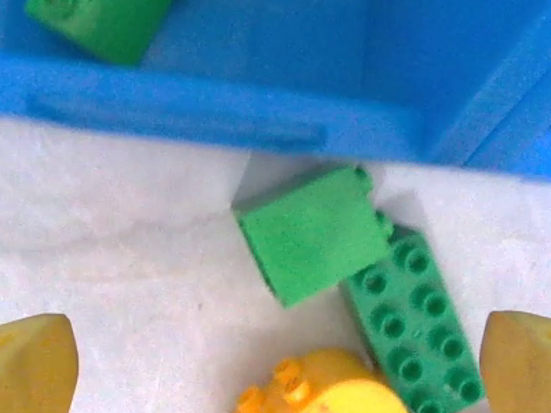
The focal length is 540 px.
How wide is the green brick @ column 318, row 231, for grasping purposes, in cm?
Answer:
3.9 cm
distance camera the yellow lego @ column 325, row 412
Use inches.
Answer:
6.4 in
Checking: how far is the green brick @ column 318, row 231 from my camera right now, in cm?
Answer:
16.5 cm
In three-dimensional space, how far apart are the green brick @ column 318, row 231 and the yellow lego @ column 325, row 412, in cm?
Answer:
5.5 cm
